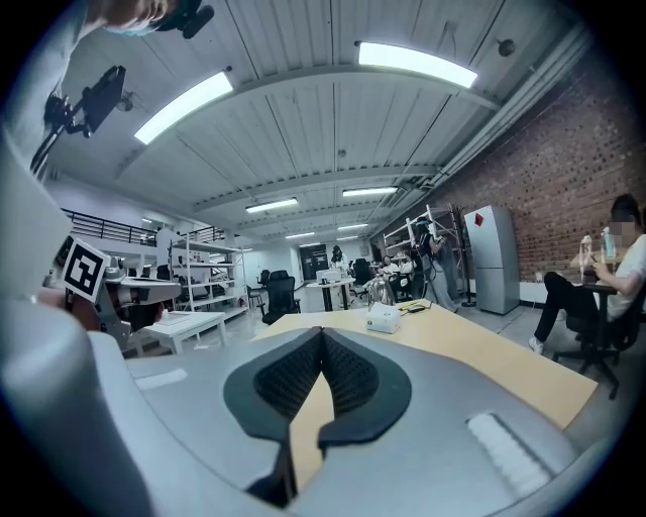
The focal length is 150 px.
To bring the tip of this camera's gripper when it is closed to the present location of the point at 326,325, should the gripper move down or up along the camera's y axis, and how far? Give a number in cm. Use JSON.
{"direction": "down", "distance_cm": 33.0}

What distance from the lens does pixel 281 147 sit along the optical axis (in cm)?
197.0

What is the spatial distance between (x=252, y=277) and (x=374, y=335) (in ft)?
17.77

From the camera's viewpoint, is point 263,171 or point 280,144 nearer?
point 280,144

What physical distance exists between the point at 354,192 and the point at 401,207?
7.860 feet

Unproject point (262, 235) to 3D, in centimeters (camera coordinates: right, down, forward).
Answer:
(-209.9, -62.3, 506.5)

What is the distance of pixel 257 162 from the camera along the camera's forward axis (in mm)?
2175

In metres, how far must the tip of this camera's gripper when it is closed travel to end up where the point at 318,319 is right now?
0.85

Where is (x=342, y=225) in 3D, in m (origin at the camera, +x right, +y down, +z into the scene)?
(0.644, -0.945, 5.055)

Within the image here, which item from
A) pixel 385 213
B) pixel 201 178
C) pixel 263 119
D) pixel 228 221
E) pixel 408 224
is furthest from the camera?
pixel 385 213

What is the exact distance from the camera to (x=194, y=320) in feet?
3.08

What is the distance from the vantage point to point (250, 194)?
283.8 cm

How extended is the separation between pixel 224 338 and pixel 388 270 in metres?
3.50

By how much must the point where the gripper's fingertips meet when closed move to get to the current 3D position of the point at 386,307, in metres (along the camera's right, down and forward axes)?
(0.295, 0.195, 0.546)

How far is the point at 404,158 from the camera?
242.2cm

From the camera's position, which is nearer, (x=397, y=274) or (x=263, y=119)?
(x=263, y=119)

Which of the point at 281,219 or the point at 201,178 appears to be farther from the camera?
the point at 281,219

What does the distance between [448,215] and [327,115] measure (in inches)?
122.81

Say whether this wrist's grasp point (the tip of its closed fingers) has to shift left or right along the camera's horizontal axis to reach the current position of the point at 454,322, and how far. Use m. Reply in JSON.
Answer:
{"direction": "right", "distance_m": 0.548}

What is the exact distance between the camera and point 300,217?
4.62 m

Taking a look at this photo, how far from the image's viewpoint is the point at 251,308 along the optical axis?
455.8 cm

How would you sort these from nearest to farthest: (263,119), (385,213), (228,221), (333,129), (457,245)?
1. (263,119)
2. (333,129)
3. (457,245)
4. (228,221)
5. (385,213)

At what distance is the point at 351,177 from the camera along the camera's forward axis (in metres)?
2.73

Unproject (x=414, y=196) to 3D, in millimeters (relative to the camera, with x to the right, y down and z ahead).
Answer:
(2470, -1561, 3660)

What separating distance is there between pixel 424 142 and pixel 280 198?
324.0 cm

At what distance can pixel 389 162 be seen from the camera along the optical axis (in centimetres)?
256.1

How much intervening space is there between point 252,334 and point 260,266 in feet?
9.83
